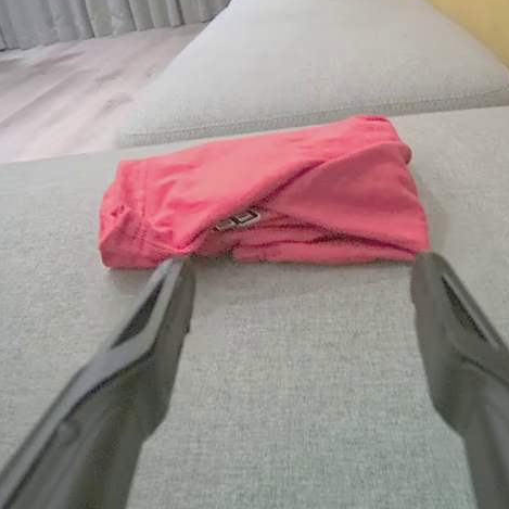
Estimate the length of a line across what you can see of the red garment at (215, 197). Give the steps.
Real span: about 17.0 cm
Opposite edges: (102, 204), (415, 186)
Span in the image = sqrt((415 - 102)^2 + (204 - 186)^2) = 314 px
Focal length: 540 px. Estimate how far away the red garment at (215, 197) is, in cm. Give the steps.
Depth = focal length * real span / span in the image = 540 * 17.0 / 314 = 29.2 cm
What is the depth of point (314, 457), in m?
0.196
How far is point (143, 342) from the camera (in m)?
0.086
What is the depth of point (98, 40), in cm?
357.8
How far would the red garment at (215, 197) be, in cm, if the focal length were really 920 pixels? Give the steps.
Depth = focal length * real span / span in the image = 920 * 17.0 / 314 = 49.8 cm
